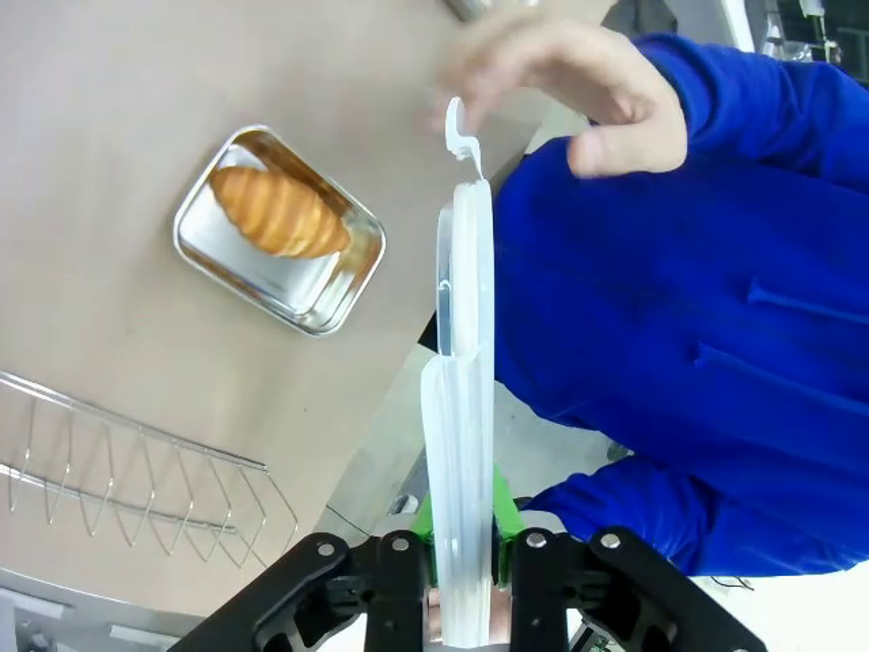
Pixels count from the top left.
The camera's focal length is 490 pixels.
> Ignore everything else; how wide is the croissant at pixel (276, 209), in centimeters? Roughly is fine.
approximately 7 cm
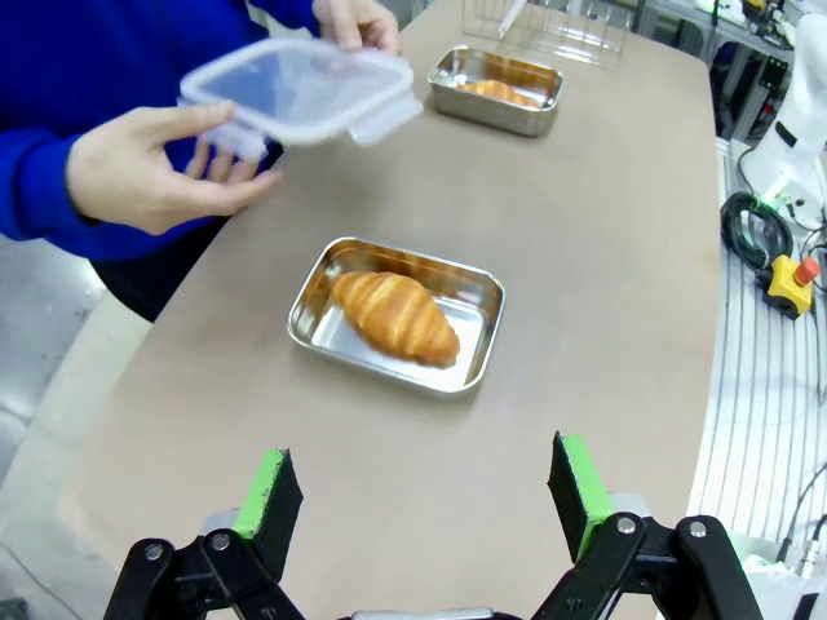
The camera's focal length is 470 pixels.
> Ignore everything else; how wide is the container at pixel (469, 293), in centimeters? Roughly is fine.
approximately 12 cm
